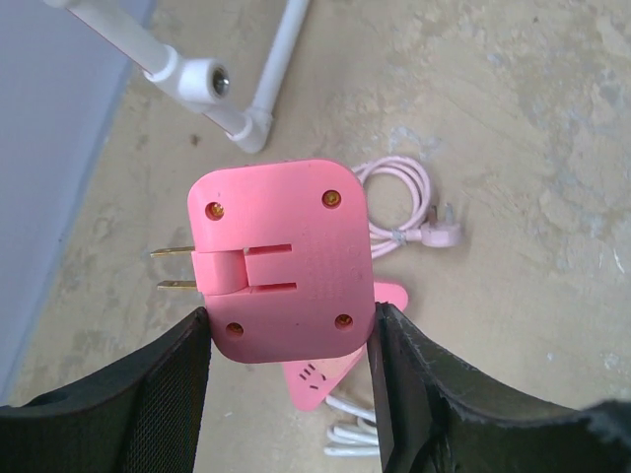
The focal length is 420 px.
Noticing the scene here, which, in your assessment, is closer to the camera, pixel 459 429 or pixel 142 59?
pixel 459 429

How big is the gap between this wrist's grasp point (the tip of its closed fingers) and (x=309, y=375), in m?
0.264

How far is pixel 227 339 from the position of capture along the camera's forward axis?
13.6cm

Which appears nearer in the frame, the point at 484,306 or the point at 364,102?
the point at 484,306

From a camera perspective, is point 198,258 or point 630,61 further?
point 630,61

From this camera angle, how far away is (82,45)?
591 mm

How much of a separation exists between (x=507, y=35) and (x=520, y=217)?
196 millimetres

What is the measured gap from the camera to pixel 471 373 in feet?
0.284

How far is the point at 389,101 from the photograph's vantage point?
0.466 m

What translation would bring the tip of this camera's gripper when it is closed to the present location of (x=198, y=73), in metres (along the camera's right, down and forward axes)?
(-0.091, -0.161, 0.205)

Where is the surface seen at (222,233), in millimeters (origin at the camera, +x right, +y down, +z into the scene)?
(-28, -1, 127)

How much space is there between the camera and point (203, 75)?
352 mm

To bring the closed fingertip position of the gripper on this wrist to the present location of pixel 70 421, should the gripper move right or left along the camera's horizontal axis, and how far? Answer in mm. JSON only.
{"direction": "left", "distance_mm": 29}

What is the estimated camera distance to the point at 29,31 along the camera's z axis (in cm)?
53.0

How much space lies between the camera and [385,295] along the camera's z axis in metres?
0.384

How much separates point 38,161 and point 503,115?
1.907 feet

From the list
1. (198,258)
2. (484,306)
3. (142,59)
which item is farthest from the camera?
(484,306)

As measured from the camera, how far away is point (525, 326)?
370 mm

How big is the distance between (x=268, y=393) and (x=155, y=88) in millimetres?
442

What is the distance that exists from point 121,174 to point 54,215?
0.120 metres

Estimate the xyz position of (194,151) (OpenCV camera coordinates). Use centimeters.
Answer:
(-15.5, -10.9, 54.7)

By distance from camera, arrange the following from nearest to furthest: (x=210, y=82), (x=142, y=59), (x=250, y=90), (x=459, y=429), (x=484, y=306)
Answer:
(x=459, y=429) < (x=142, y=59) < (x=210, y=82) < (x=484, y=306) < (x=250, y=90)

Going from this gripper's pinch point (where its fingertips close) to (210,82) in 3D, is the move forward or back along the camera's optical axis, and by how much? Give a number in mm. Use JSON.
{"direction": "forward", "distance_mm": 208}

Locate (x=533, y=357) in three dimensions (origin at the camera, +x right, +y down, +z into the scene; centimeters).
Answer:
(19.0, 10.5, 36.2)

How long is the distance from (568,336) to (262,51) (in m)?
0.470

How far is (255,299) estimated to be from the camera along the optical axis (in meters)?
0.132
